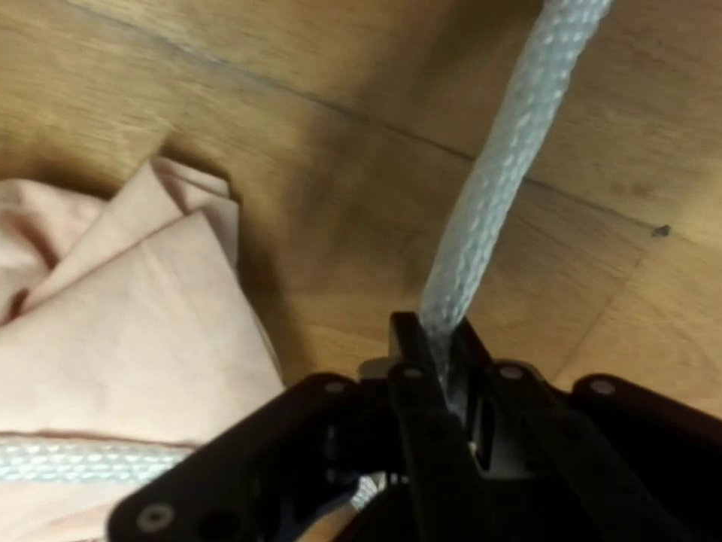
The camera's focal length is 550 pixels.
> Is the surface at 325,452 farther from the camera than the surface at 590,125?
no
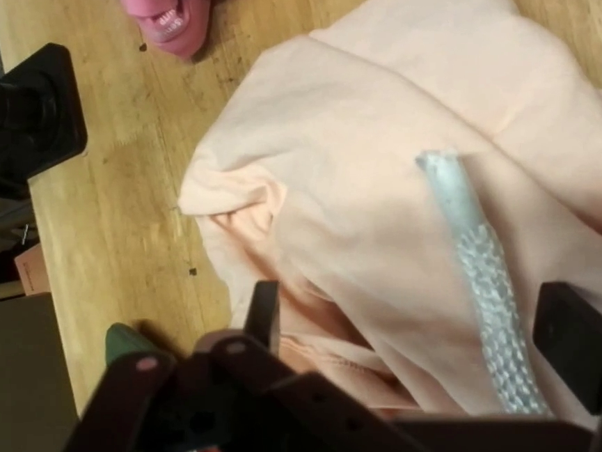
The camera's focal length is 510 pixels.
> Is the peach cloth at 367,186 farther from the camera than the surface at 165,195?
no
